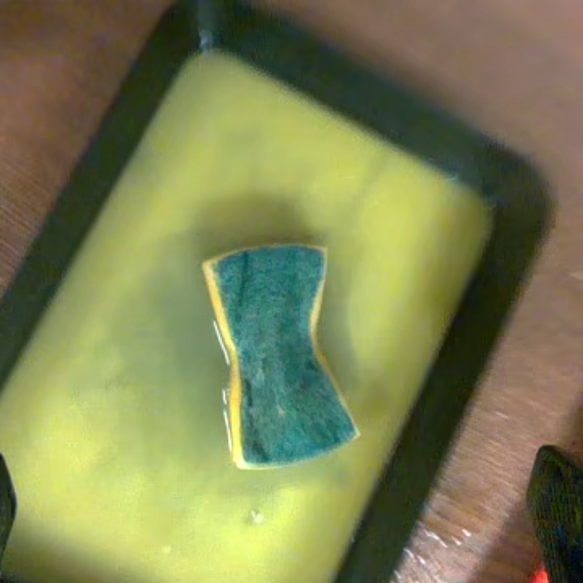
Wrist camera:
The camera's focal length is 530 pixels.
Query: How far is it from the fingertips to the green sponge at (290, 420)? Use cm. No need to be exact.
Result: The distance from the fingertips to the green sponge at (290, 420) is 12cm.
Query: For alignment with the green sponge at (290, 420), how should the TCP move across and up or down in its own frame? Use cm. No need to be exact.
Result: To line the gripper up with the green sponge at (290, 420) in its own frame, it should move 1cm right and 7cm down.
